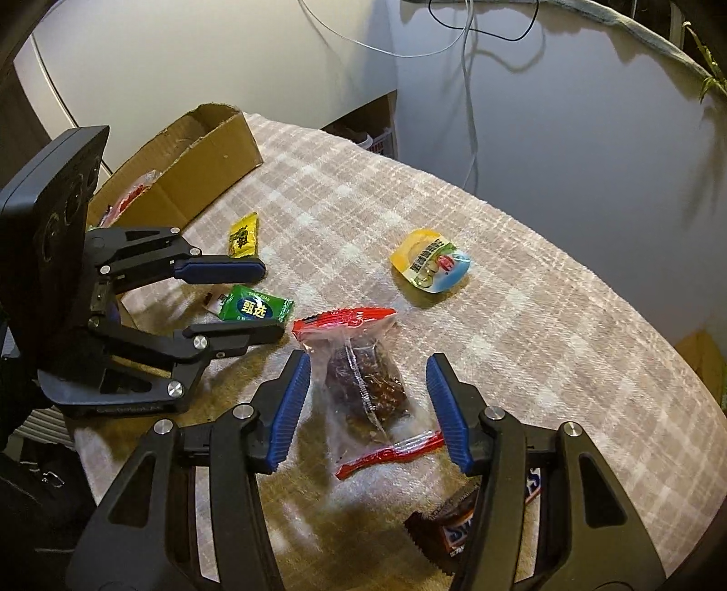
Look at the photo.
Question: Find the distance between the surface at (437, 296) and the camera.
Answer: The surface at (437, 296) appears at a camera distance of 15.3 cm.

Question: The surface at (289, 389) and the surface at (583, 304): which of them is farther from the lens?
Answer: Checking the surface at (289, 389) against the surface at (583, 304), the farther from the camera turns out to be the surface at (583, 304).

Question: The surface at (289, 389) and the surface at (437, 296): distance?
Answer: The surface at (289, 389) and the surface at (437, 296) are 9.7 cm apart.

Question: How much distance separates the camera from the surface at (587, 279)?
Answer: Looking through the camera, the surface at (587, 279) is about 14.0 cm away.

Question: From this vantage point, how far off is the surface at (585, 249)?
Answer: The surface at (585, 249) is at a depth of 48.4 cm.

Question: Which is the far one, the surface at (540, 168) or the surface at (293, 398)?
Answer: Between the surface at (540, 168) and the surface at (293, 398), the more distant from the lens is the surface at (540, 168).

